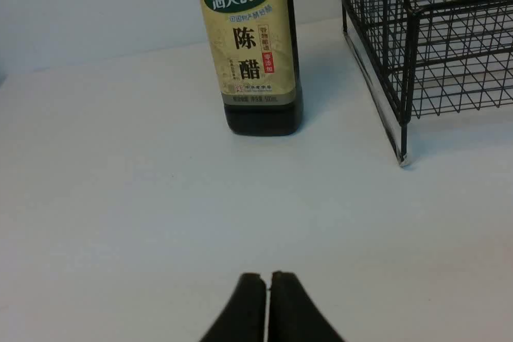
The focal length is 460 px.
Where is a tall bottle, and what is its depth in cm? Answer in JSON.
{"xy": [249, 24], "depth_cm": 30.9}
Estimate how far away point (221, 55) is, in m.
0.333
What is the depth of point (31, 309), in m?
0.291
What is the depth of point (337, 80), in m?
0.427
